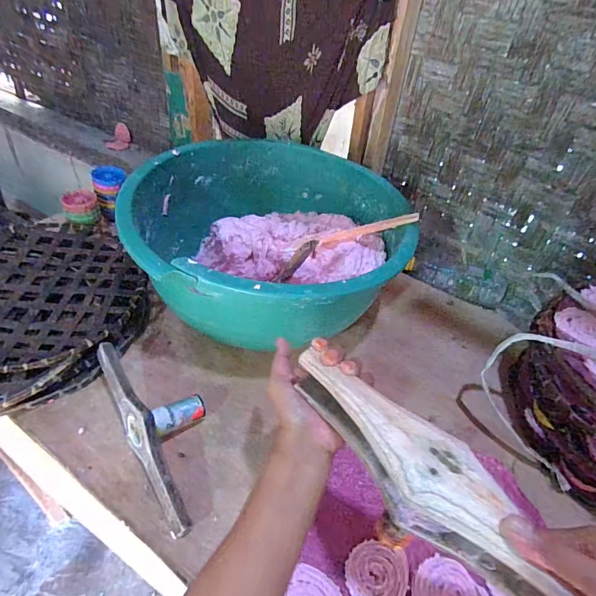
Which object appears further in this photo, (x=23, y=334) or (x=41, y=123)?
(x=41, y=123)

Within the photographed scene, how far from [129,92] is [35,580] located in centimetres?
147.7

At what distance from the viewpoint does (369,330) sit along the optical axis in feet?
2.32

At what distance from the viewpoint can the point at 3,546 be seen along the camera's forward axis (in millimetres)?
1207

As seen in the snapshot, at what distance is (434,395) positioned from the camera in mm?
625

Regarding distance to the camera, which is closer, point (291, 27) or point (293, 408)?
point (293, 408)

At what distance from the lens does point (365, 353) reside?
658 millimetres

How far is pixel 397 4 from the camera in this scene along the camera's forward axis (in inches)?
25.91

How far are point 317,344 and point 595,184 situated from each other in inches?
26.09

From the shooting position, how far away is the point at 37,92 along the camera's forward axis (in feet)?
5.33

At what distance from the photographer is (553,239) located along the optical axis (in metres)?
0.81

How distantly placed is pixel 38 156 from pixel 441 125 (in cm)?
151.4

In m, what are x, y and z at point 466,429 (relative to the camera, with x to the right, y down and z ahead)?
(0.242, 0.189, 0.579)

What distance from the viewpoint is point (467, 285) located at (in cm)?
91.4

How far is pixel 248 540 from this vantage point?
0.34m

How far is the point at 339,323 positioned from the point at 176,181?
0.39 m

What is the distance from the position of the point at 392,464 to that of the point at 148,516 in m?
0.30

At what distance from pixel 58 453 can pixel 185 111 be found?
90.0 cm

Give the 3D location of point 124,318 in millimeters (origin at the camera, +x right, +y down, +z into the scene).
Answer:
(-271, 32, 629)

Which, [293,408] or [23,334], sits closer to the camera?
[293,408]

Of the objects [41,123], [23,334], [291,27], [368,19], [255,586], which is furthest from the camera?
[41,123]

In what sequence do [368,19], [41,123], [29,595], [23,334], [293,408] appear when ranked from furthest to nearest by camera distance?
[41,123] > [29,595] > [368,19] > [23,334] > [293,408]

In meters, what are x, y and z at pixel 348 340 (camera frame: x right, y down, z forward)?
(0.085, 0.071, 0.670)
